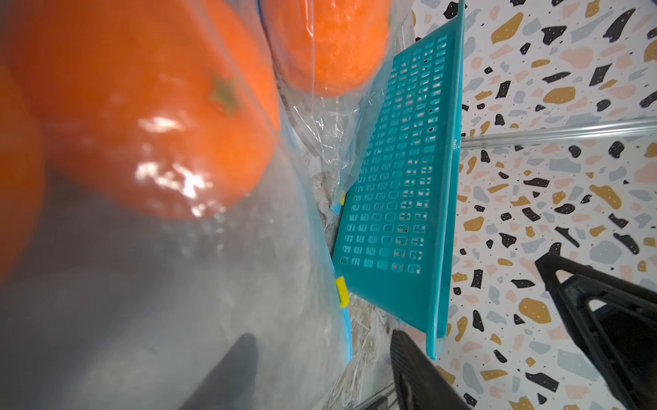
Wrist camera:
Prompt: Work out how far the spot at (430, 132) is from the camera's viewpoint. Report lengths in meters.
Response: 0.210 meters

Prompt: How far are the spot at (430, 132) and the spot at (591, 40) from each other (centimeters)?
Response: 60.5 centimeters

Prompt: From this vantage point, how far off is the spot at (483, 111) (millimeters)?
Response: 693 millimeters

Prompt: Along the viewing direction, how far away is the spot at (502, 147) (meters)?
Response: 0.746 meters

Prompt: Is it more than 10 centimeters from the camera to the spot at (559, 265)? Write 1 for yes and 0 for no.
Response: 1

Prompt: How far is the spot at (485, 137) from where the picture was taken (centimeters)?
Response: 74.7 centimeters

